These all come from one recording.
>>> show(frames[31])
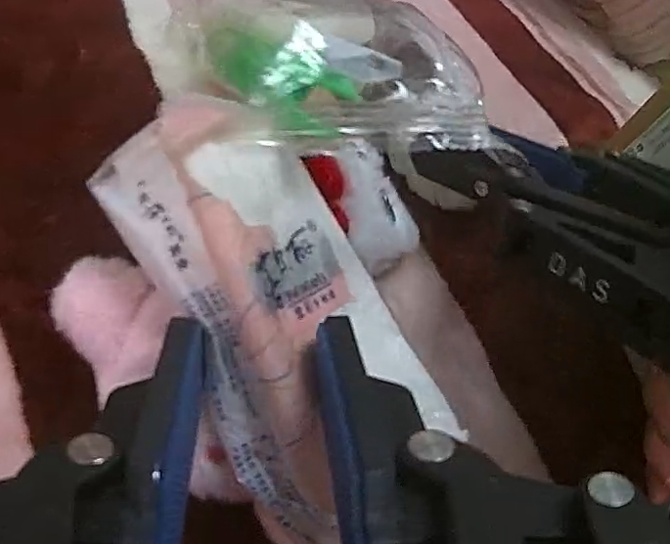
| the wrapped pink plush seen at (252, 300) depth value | 0.121 m |
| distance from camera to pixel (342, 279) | 0.142 m |
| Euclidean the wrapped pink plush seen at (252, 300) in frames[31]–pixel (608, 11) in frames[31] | 0.453 m |
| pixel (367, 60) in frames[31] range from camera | 0.155 m |
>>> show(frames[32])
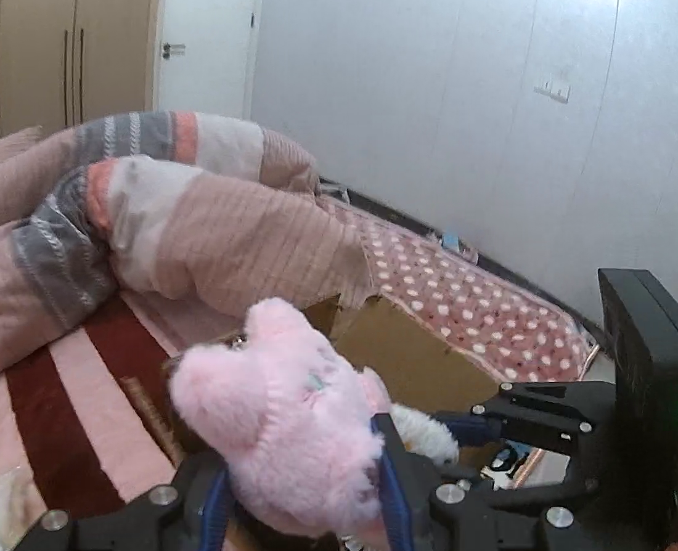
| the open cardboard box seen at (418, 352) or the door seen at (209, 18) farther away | The door |
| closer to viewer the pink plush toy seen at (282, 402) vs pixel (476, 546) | Pixel (476, 546) |
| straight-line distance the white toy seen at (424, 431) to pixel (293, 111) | 2.706 m |
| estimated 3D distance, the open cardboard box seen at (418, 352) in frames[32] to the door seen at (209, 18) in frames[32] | 2.893 m |
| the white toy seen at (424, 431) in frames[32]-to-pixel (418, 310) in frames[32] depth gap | 0.400 m |
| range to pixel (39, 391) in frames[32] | 0.321 m |
